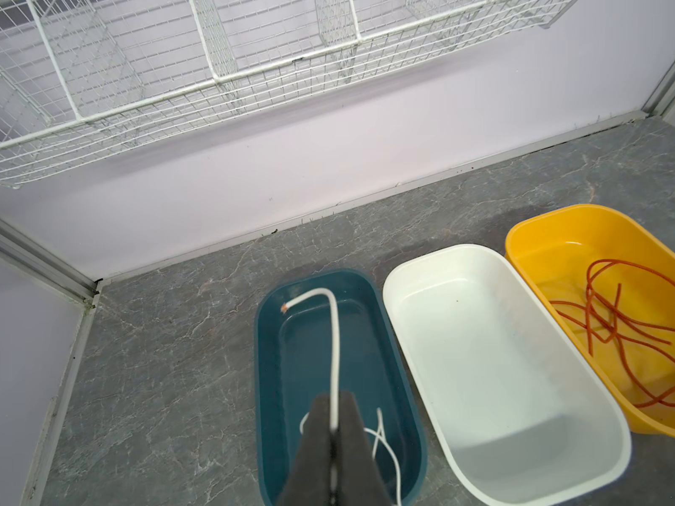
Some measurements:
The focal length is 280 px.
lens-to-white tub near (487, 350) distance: 37 cm.
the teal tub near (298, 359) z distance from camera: 39 cm.
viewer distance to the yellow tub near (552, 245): 43 cm.
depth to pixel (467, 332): 39 cm.
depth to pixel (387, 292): 37 cm.
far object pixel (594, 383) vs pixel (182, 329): Pixel (182, 329).
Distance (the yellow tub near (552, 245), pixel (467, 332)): 19 cm.
